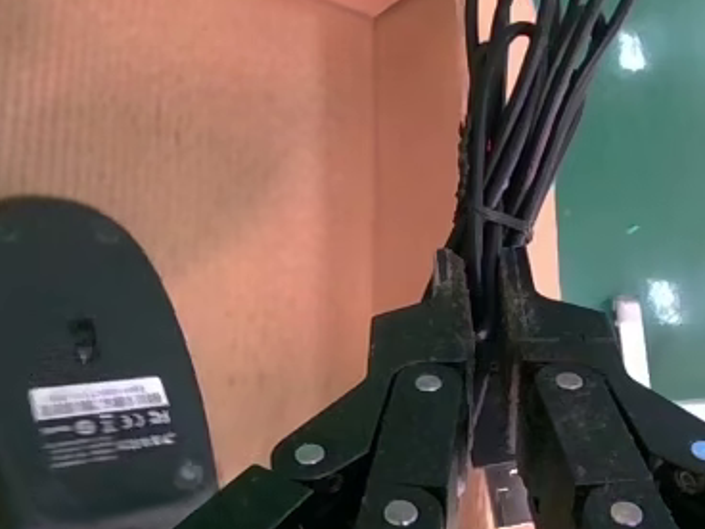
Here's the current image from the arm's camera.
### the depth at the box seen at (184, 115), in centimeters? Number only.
30

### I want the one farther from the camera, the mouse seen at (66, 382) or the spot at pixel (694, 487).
mouse seen at (66, 382)

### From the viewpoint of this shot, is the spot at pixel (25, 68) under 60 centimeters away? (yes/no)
Yes

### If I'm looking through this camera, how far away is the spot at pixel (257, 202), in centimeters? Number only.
31

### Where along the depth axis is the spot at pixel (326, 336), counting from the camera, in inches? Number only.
13

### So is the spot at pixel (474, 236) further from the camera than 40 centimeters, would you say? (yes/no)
No

